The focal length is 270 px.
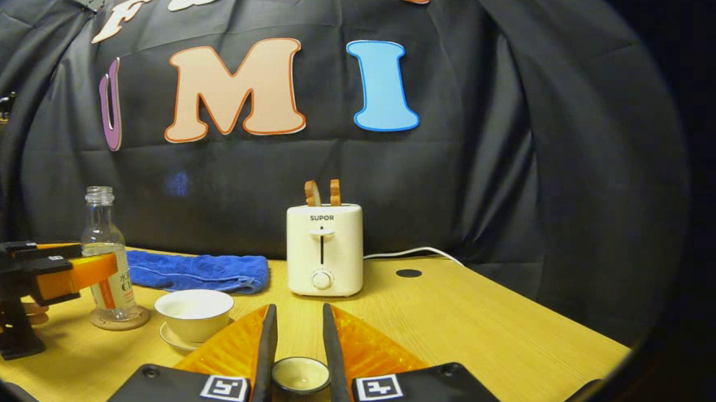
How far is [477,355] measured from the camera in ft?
0.707

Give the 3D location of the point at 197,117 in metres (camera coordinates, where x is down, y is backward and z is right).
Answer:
(-0.252, -0.542, -0.408)

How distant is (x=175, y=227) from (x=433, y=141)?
0.758 metres

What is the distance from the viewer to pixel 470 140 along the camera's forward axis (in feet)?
2.092

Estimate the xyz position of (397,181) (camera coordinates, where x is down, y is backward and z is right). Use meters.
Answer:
(-0.054, -0.636, 0.100)

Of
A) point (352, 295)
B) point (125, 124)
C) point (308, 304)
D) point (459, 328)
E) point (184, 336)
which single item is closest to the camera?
point (184, 336)

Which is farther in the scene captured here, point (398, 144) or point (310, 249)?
point (398, 144)

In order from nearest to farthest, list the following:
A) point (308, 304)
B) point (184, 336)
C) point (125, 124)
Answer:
point (184, 336) < point (308, 304) < point (125, 124)

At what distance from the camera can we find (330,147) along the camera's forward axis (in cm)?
61.8

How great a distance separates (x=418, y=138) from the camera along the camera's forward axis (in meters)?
0.629

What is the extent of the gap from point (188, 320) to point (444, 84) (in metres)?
0.781

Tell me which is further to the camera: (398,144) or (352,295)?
(398,144)

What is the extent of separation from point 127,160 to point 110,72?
32.1 centimetres

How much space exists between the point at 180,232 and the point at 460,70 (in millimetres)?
972

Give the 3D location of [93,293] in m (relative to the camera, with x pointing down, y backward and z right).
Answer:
(0.141, -0.173, -0.320)

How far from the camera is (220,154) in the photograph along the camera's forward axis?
57.5 cm

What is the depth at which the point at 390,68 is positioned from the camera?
615 mm

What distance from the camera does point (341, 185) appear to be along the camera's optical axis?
632 millimetres

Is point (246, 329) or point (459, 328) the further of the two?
point (459, 328)

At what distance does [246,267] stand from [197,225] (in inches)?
10.56

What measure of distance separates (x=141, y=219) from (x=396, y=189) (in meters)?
0.739

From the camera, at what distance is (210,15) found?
20.42 inches

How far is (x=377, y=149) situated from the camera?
0.629 metres
